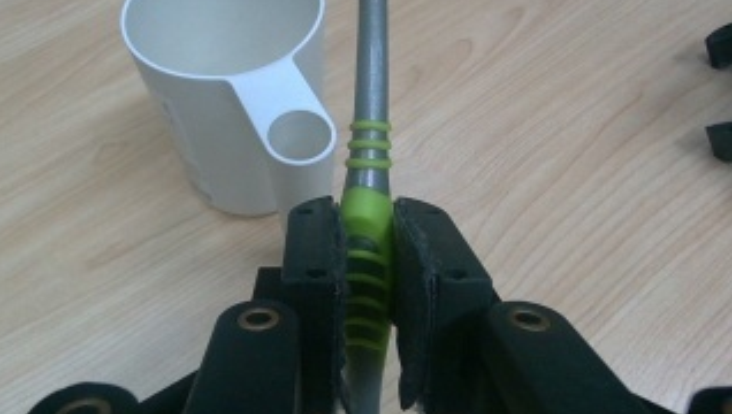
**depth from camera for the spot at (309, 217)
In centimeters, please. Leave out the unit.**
9.8

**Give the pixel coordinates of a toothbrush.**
(371, 251)

